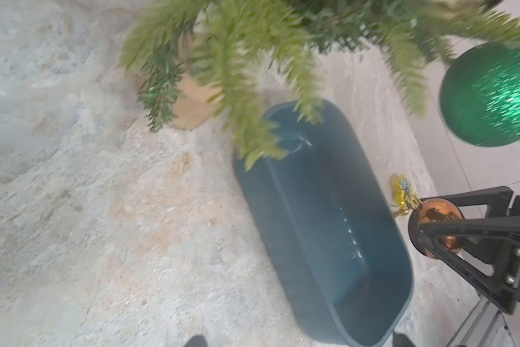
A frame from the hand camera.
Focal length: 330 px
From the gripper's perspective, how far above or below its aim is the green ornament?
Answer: 0.039 meters up.
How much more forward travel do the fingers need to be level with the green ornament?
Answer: About 0.112 meters.
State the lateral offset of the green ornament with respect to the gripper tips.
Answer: About 0.104 meters to the right.
